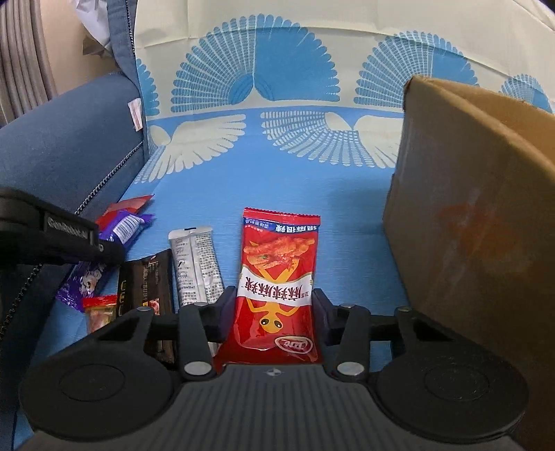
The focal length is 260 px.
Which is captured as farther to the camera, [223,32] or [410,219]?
[223,32]

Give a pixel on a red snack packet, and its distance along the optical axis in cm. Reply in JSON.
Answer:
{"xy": [278, 278], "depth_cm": 15.1}

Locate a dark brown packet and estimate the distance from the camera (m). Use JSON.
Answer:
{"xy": [146, 284], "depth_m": 0.171}

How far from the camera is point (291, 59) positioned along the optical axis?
0.340m

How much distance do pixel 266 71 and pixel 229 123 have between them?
0.105 metres

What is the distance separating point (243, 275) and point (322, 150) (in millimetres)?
239

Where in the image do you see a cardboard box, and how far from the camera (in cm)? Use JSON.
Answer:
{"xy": [468, 215], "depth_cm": 9.1}

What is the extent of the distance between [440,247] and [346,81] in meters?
0.340

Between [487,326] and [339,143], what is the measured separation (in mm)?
314

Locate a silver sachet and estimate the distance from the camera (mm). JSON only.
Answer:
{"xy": [196, 267], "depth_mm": 186}

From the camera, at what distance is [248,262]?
15.6 centimetres

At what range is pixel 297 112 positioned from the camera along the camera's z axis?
37.8 centimetres

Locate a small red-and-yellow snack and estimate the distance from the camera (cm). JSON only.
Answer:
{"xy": [99, 311], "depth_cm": 16.2}

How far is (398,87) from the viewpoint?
0.347m

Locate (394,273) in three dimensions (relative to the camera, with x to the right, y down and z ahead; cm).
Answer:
(9.0, 3.1, 18.0)

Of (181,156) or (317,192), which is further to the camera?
(181,156)

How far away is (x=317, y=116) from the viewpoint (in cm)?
37.5

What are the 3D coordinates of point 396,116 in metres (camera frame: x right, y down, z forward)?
(0.202, -0.195, 0.368)

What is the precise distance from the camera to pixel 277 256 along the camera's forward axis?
15.3 centimetres

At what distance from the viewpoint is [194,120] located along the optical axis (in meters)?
0.397

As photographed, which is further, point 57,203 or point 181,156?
point 181,156

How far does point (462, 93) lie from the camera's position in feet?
0.422
